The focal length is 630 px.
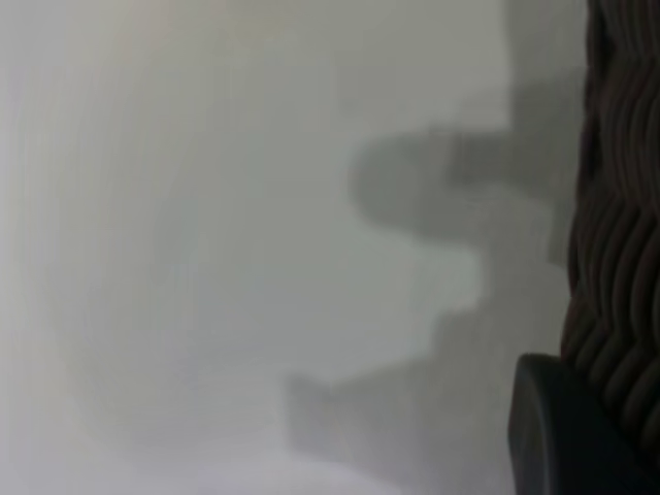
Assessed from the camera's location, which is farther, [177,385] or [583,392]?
[177,385]

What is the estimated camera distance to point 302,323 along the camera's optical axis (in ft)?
0.661

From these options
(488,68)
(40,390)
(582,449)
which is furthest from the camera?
(40,390)

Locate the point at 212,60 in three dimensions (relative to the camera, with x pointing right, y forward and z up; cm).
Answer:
(-3.8, 19.7, 6.1)

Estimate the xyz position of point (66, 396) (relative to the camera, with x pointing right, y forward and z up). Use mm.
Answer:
(-94, 223, -49)

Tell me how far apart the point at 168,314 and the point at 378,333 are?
7.1cm

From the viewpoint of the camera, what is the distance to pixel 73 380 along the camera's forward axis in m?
0.222

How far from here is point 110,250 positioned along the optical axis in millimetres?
211

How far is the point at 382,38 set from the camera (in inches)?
7.39

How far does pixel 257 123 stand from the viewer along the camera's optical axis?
196mm

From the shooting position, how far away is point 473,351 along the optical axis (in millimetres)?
189

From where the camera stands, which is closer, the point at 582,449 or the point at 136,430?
the point at 582,449

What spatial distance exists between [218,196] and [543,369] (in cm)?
12.0

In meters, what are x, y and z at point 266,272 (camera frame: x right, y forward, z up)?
(-0.022, 0.200, -0.006)

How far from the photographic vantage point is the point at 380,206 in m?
0.192

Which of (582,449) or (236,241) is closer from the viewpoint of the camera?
(582,449)

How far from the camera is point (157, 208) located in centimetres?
20.5

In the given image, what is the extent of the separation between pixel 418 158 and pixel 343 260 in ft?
0.125

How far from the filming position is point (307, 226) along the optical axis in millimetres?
195

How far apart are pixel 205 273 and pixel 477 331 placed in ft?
0.287

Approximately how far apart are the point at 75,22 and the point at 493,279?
0.514ft

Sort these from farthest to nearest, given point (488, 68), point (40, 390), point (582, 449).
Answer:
point (40, 390) > point (488, 68) > point (582, 449)

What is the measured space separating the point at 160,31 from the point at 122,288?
8.5 cm
